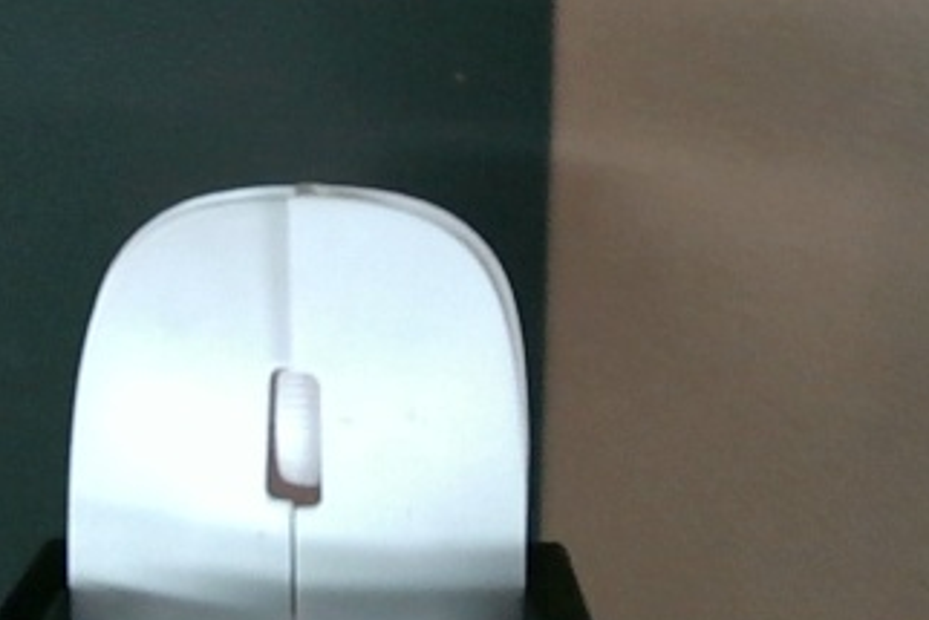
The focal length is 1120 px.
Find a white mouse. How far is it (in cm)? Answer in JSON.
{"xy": [301, 451], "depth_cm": 13.1}
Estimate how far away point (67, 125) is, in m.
0.225
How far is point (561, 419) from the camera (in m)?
0.232
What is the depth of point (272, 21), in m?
0.217
